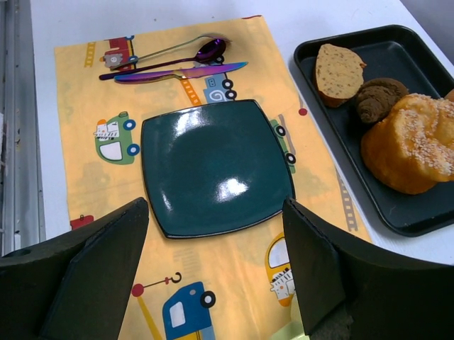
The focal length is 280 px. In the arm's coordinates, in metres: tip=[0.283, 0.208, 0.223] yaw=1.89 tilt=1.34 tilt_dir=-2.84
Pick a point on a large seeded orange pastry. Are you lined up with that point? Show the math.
Large seeded orange pastry: at (407, 149)
Spot straight below the gripper: (208, 262)
Gap right in the image ≈ 0.234 m
Gap up in the image ≈ 0.126 m
Image right, in the arm's axes = (cos(yaw), sin(yaw)) = (cos(1.89), sin(1.89)) = (-0.314, 0.949)
Image up, in the arm's axes = (-sin(yaw), cos(yaw)) = (-0.949, -0.314)
Move = gap right * image right + gap up * image up = 0.234 * (-0.314, 0.949) + 0.126 * (-0.949, -0.314) = (-0.193, 0.183) m
Target = tip + move = (0.283, 0.208) + (-0.193, 0.183) = (0.090, 0.391) m
Distance to move = sqrt((-0.193)^2 + 0.183^2) = 0.266 m
Lined up (within 0.02 m)? 0.266 >= 0.02, so no
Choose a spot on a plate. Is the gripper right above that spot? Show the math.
Plate: at (218, 177)
Spot straight below the gripper: (208, 262)
Gap right in the image ≈ 0.008 m
Gap up in the image ≈ 0.102 m
Image right, in the arm's axes = (cos(yaw), sin(yaw)) = (cos(1.89), sin(1.89)) = (-0.314, 0.949)
Image up, in the arm's axes = (-sin(yaw), cos(yaw)) = (-0.949, -0.314)
Move = gap right * image right + gap up * image up = 0.008 * (-0.314, 0.949) + 0.102 * (-0.949, -0.314) = (-0.099, -0.024) m
Target = tip + move = (0.283, 0.208) + (-0.099, -0.024) = (0.184, 0.184) m
Distance to move = sqrt((-0.099)^2 + (-0.024)^2) = 0.102 m
Lined up (within 0.02 m)? 0.102 >= 0.02, so no
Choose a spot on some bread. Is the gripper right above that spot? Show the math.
Bread: at (339, 66)
Spot straight below the gripper: (208, 262)
Gap right in the image ≈ 0.197 m
Gap up in the image ≈ 0.300 m
Image right, in the arm's axes = (cos(yaw), sin(yaw)) = (cos(1.89), sin(1.89)) = (-0.314, 0.949)
Image up, in the arm's axes = (-sin(yaw), cos(yaw)) = (-0.949, -0.314)
Move = gap right * image right + gap up * image up = 0.197 * (-0.314, 0.949) + 0.300 * (-0.949, -0.314) = (-0.347, 0.093) m
Target = tip + move = (0.283, 0.208) + (-0.347, 0.093) = (-0.064, 0.301) m
Distance to move = sqrt((-0.347)^2 + 0.093^2) = 0.359 m
Lined up (within 0.02 m)? 0.359 >= 0.02, so no
